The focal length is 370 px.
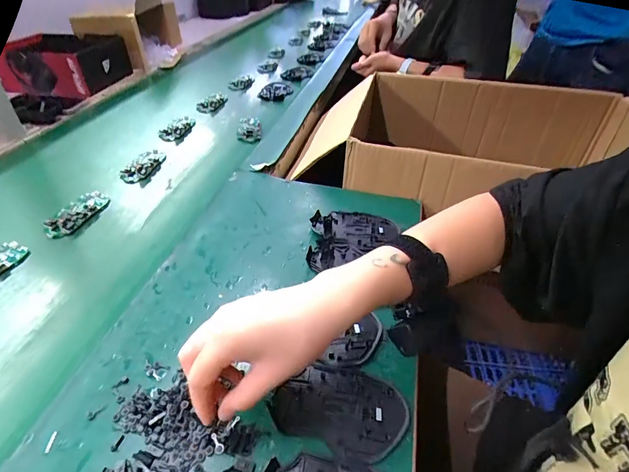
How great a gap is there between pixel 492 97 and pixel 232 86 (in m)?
0.620

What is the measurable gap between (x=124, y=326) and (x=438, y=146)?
939mm

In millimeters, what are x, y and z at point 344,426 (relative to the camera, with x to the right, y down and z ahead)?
(25, 157, 310)

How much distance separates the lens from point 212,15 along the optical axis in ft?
4.908

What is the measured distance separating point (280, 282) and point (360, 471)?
207 millimetres

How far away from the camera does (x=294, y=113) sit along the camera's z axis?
81.7cm

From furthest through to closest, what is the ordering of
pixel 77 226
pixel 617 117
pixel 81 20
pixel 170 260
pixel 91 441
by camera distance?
pixel 81 20, pixel 617 117, pixel 77 226, pixel 170 260, pixel 91 441

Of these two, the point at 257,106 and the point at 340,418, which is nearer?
the point at 340,418

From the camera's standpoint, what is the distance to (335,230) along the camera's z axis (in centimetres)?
49.7

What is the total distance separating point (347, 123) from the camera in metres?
0.968

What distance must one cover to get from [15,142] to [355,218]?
60.7 cm

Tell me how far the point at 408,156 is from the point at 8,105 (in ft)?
2.266

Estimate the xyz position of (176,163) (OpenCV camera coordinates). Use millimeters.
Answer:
(-237, -125, 644)

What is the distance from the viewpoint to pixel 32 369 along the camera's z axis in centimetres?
34.2

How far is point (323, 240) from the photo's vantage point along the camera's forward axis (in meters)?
0.477

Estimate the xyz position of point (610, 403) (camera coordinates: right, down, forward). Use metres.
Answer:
(0.204, 0.115, 0.258)

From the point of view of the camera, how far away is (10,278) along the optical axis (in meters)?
0.435

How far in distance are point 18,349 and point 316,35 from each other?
1300 millimetres

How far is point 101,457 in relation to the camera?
28.2cm

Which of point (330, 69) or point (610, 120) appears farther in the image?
point (330, 69)

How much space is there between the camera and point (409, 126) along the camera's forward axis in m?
0.992

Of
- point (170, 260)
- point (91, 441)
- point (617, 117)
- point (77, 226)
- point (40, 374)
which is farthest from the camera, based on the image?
point (617, 117)

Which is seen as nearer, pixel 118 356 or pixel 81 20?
pixel 118 356
